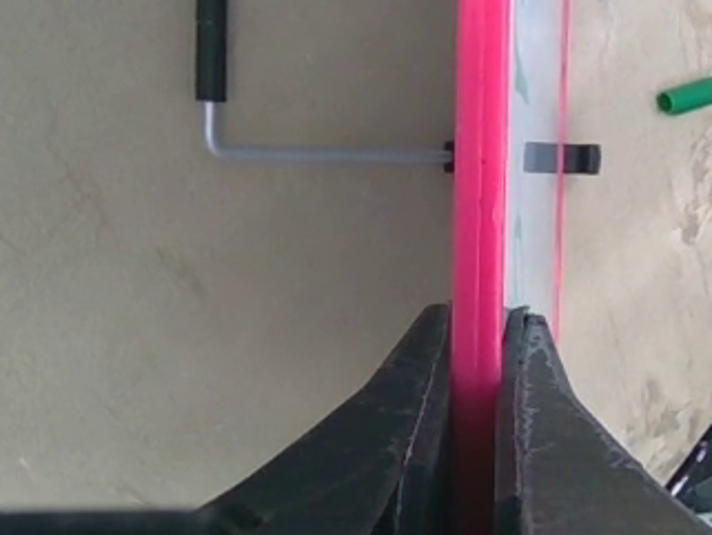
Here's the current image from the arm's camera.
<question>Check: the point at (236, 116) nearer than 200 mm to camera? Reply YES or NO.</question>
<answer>NO</answer>
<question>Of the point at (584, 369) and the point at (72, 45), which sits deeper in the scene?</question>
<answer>point at (584, 369)</answer>
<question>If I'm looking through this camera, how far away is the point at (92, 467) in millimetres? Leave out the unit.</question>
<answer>345</answer>
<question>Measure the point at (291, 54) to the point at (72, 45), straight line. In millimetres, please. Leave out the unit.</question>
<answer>75</answer>
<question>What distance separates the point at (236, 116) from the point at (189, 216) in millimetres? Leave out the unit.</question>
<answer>38</answer>
